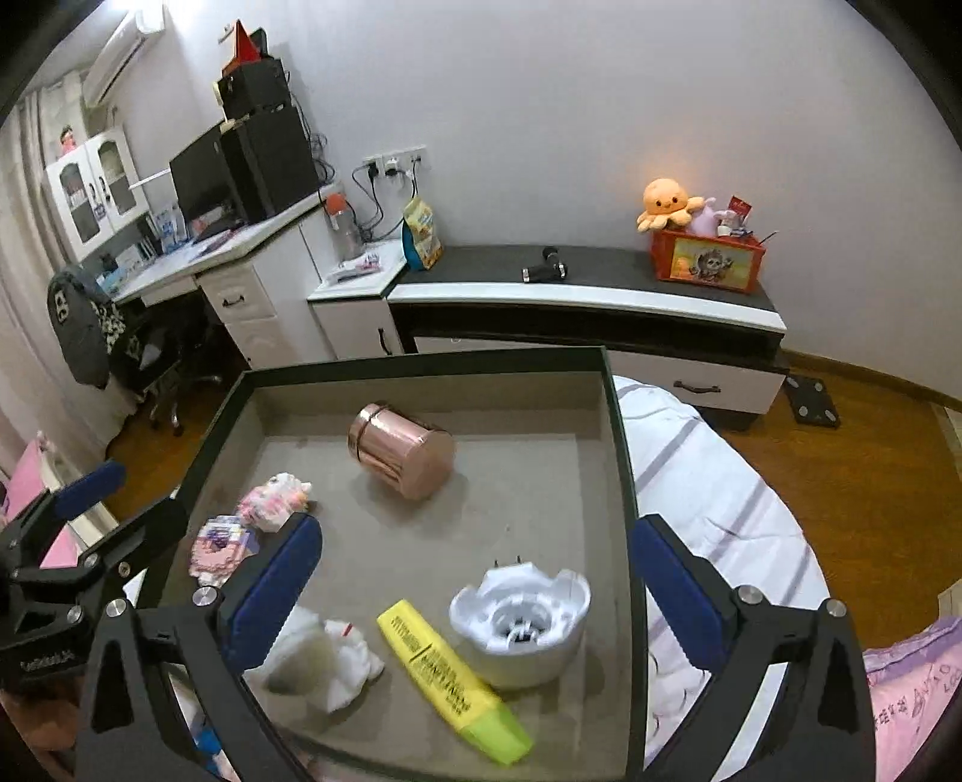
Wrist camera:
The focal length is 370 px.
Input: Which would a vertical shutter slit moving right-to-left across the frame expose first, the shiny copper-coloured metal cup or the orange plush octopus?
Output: The orange plush octopus.
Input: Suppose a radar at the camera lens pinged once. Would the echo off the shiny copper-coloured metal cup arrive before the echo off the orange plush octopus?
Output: Yes.
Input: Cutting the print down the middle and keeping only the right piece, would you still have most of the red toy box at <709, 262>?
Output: Yes.
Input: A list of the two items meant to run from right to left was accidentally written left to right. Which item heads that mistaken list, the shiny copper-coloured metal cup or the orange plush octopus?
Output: The shiny copper-coloured metal cup.
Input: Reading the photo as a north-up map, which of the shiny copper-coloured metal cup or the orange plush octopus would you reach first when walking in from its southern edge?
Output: The shiny copper-coloured metal cup.
